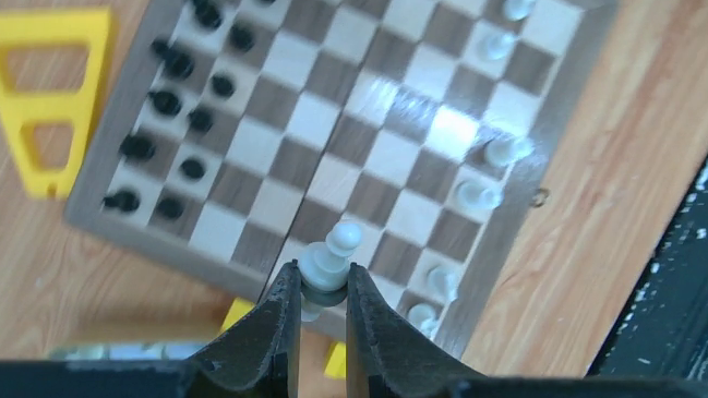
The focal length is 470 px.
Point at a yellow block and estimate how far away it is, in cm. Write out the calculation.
Pixel: (44, 28)
Opposite edges: (39, 10), (46, 197)
Size in the image = √((46 − 39)² + (197 − 10)²) = 187 px
Actual size ≈ 12.6 cm
Distance = focal length × actual size ÷ size in the image = 470 × 12.6 ÷ 187 = 31.7 cm
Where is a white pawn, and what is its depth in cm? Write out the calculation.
Pixel: (323, 258)
Opposite edges: (307, 246), (349, 261)
Size in the image = √((349 − 307)² + (261 − 246)²) = 45 px
Actual size ≈ 1.3 cm
Distance = focal length × actual size ÷ size in the image = 470 × 1.3 ÷ 45 = 13.6 cm
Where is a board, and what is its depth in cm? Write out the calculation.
Pixel: (364, 111)
Opposite edges: (141, 23), (536, 189)
Size in the image = √((536 − 141)² + (189 − 23)²) = 428 px
Actual size ≈ 28.5 cm
Distance = focal length × actual size ÷ size in the image = 470 × 28.5 ÷ 428 = 31.3 cm
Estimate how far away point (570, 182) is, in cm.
34.6
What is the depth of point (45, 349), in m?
0.343
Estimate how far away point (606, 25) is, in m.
0.315
